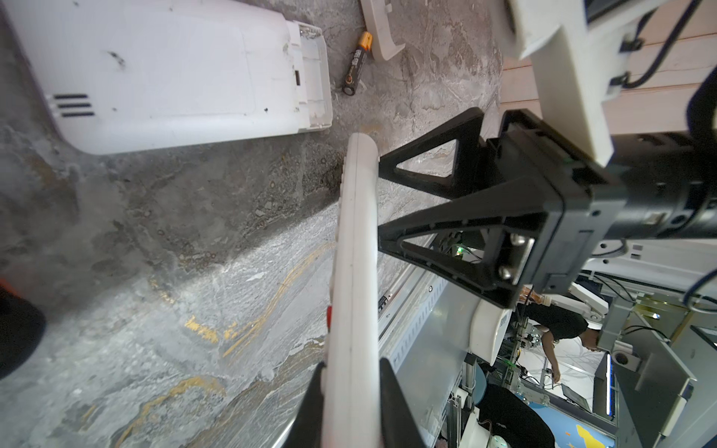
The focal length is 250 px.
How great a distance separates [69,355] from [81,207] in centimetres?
5.7

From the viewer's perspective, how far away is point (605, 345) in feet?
2.246

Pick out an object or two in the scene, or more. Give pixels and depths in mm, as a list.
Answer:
- white remote control [355,252]: 101 mm
- white cover plate [382,31]: 201 mm

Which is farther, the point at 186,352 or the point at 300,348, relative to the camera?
the point at 300,348

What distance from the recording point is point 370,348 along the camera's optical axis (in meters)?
0.078

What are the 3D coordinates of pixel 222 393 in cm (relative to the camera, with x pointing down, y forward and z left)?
(9.5, 15.7, 8.0)

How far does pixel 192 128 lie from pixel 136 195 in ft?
0.121

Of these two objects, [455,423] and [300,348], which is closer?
[300,348]

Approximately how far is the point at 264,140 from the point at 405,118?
6.52 inches

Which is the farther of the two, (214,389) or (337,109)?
(337,109)

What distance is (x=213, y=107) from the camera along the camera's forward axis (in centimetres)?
10.7

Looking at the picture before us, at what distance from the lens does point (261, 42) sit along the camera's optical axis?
11.7 centimetres

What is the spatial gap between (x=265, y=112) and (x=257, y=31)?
0.105 feet

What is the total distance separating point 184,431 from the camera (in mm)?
143

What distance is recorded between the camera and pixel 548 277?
0.127 m

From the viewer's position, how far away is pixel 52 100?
7.7 cm

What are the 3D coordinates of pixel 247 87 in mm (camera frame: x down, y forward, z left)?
(-62, 116, 48)

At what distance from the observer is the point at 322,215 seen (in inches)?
7.62
